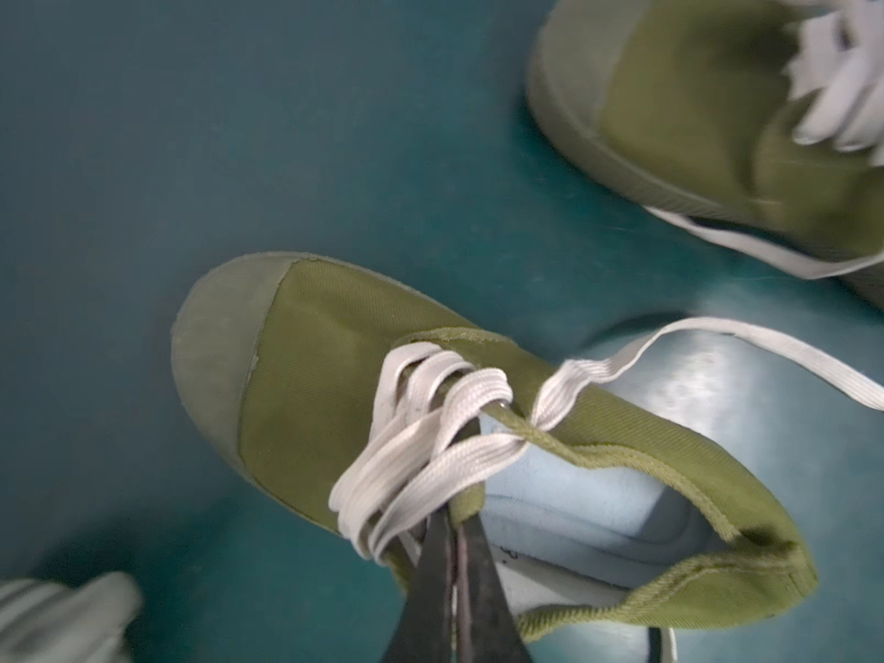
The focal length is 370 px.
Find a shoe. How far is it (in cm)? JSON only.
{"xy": [637, 530], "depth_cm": 16.4}
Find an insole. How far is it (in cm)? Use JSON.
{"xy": [604, 523], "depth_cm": 16.4}
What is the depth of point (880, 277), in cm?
17.5
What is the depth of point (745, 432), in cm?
19.3
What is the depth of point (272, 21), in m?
0.19
